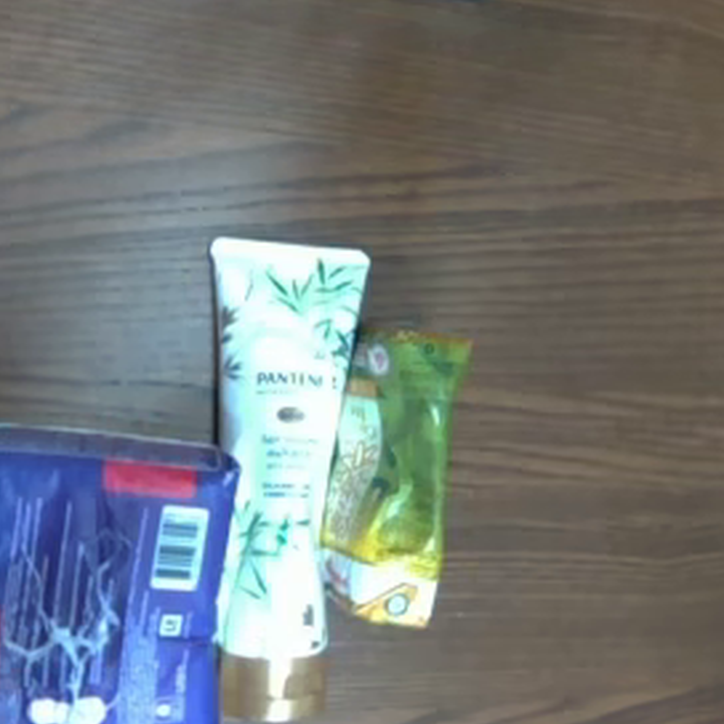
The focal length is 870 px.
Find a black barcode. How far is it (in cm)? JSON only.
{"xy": [182, 531], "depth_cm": 35.1}
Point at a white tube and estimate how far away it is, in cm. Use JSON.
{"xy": [288, 286], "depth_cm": 41.2}
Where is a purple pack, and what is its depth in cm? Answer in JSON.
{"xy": [70, 549], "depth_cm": 33.5}
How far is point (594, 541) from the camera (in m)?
0.471
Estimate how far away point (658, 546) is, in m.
0.483
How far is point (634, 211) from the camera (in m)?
0.495
